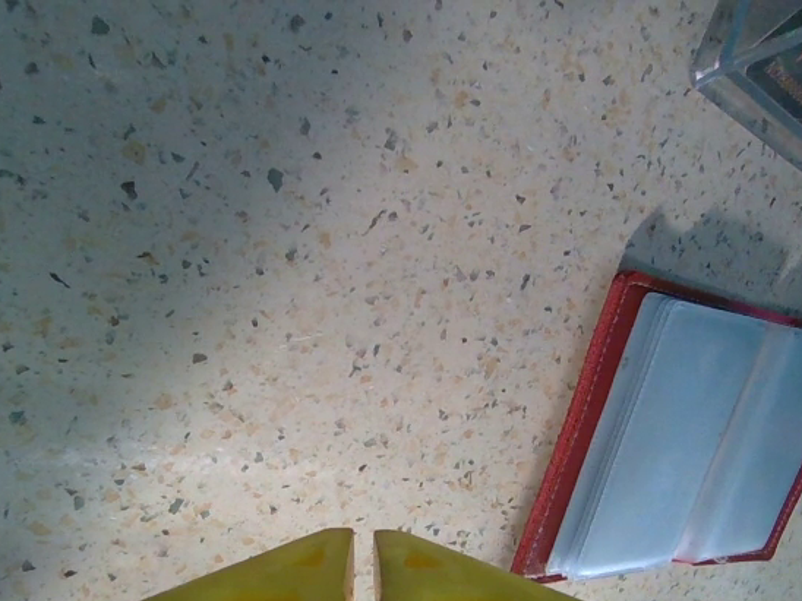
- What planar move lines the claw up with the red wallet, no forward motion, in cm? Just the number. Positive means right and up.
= [+7.4, +1.6]
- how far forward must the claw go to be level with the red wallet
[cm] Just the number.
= 8.4
